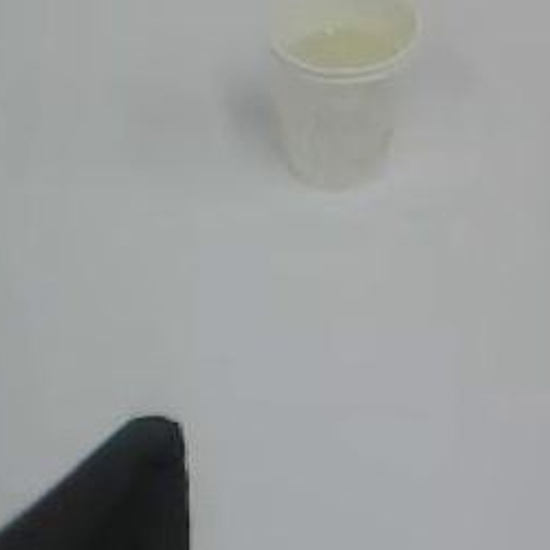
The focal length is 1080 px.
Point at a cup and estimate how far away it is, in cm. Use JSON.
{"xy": [344, 38], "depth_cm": 53.0}
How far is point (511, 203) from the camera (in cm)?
54.6
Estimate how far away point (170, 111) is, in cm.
56.9
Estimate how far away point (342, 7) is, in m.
0.527
